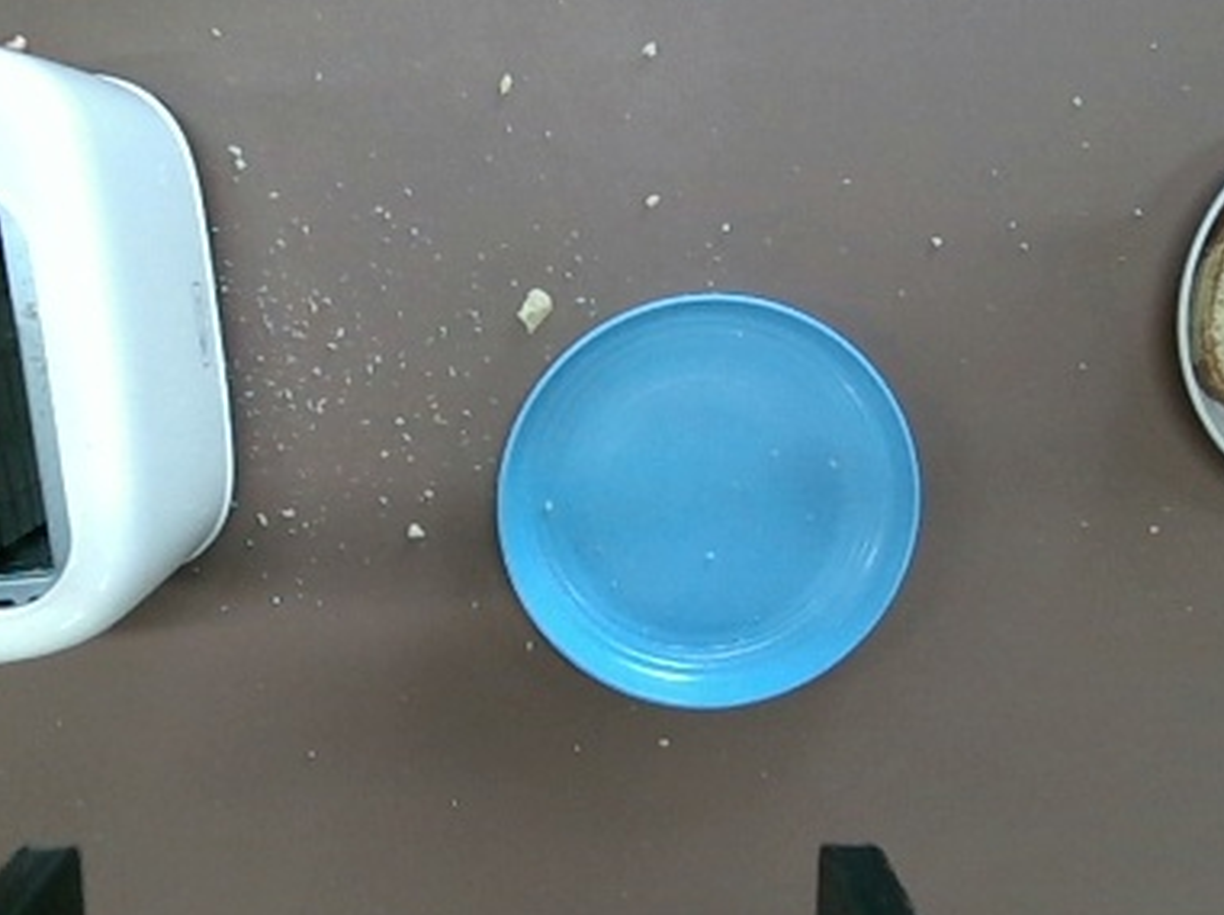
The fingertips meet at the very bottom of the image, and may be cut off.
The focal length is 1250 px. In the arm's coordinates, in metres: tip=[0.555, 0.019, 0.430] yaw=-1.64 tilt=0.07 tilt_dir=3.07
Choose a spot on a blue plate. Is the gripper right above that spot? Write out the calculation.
Blue plate: at (711, 492)
Where the gripper would land: (513, 385)
Offset right in the picture ≈ 0.094 m
Offset up in the picture ≈ -0.053 m
Picture right, in the arm's axes = (cos(yaw), sin(yaw)) = (cos(-1.64), sin(-1.64)) = (-0.069, -0.998)
Picture up, in the arm's axes = (-sin(yaw), cos(yaw)) = (0.998, -0.069)
Move = offset right × picture right + offset up × picture up = 0.094 × (-0.069, -0.998) + (-0.053) × (0.998, -0.069) = (-0.059, -0.090) m
Goal = tip + move = (0.555, 0.019) + (-0.059, -0.090) = (0.496, -0.071) m
Length of the move = √((-0.059)² + (-0.090)²) = 0.108 m
Lined up (within 0.02 m)? 0.108 ≥ 0.02, so no
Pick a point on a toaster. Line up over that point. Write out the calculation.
Toaster: at (20, 194)
Where the gripper would land: (513, 385)
Offset right in the picture ≈ -0.164 m
Offset up in the picture ≈ 0.094 m
Picture right, in the arm's axes = (cos(yaw), sin(yaw)) = (cos(-1.64), sin(-1.64)) = (-0.069, -0.998)
Picture up, in the arm's axes = (-sin(yaw), cos(yaw)) = (0.998, -0.069)
Move = offset right × picture right + offset up × picture up = -0.164 × (-0.069, -0.998) + 0.094 × (0.998, -0.069) = (0.105, 0.157) m
Goal = tip + move = (0.555, 0.019) + (0.105, 0.157) = (0.660, 0.176) m
Length of the move = √(0.105² + 0.157²) = 0.189 m
Lined up before the move (within 0.02 m)? 0.189 ≥ 0.02, so no
